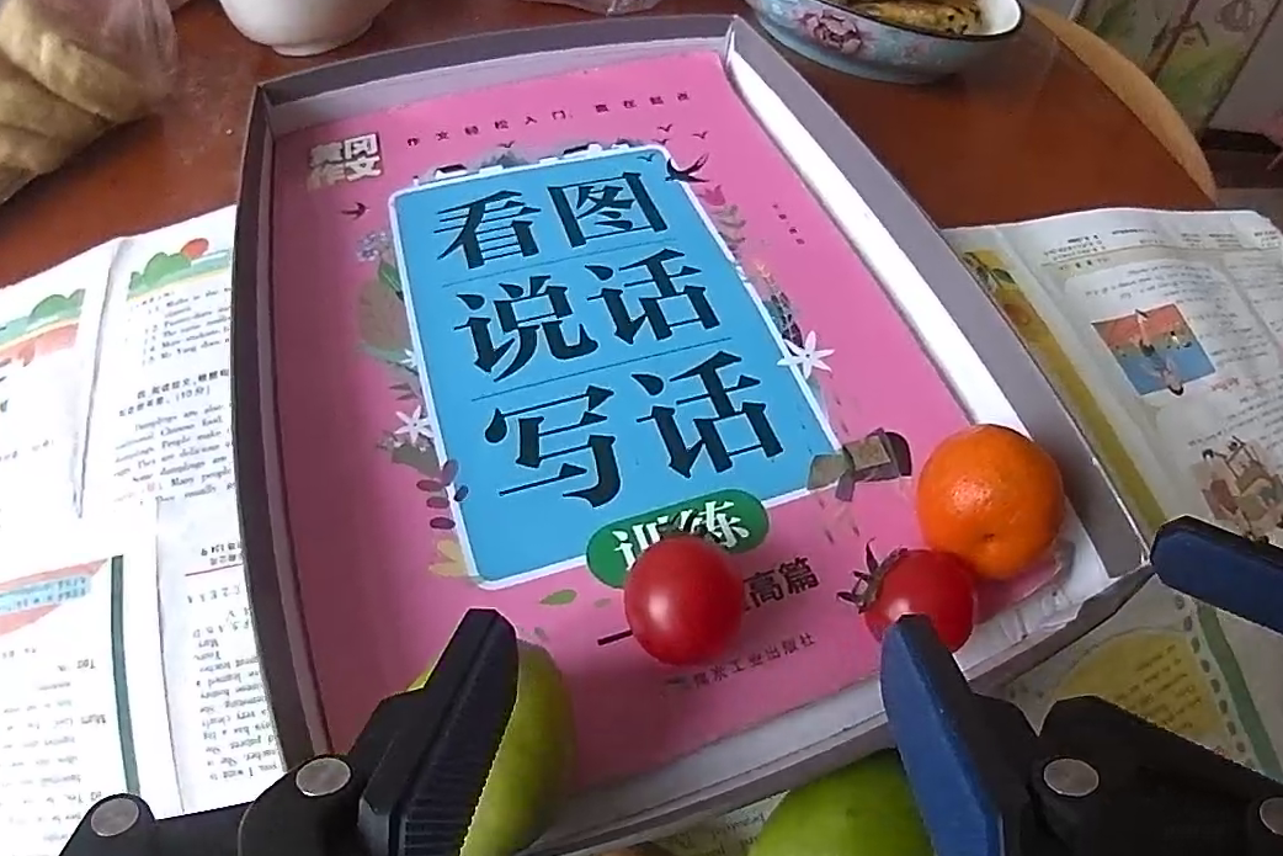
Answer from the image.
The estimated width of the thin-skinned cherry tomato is 2.9 cm.
